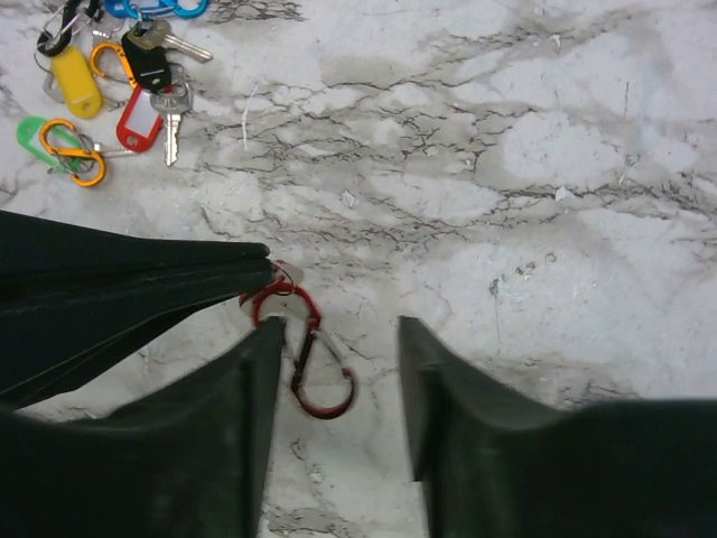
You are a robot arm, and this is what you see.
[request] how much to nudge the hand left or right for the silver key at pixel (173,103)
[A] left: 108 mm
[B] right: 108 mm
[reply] A
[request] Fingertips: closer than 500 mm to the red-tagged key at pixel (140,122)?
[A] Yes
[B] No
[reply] A
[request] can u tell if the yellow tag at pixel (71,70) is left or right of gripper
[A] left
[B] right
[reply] A
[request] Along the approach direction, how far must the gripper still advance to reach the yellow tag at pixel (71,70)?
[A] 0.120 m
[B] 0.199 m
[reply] B
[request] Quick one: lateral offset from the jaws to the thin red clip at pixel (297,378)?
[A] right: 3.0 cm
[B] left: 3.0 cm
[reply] B
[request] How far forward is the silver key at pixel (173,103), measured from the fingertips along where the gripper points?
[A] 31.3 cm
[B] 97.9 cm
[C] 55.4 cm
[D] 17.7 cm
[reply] D
